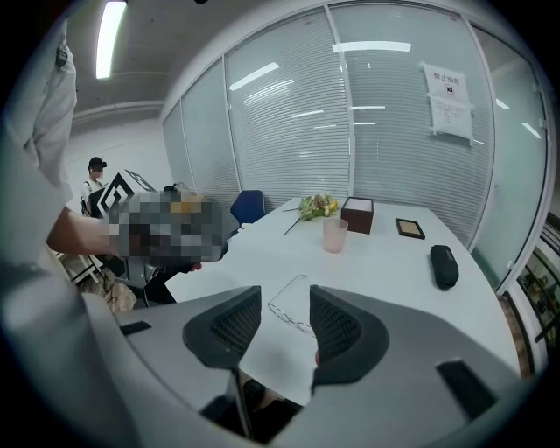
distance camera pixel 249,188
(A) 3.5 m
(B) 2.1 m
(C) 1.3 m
C
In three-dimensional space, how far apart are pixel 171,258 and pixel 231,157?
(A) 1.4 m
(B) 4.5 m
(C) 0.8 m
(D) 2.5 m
A
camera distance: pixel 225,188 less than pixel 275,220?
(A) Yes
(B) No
B
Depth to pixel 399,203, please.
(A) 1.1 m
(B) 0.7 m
B
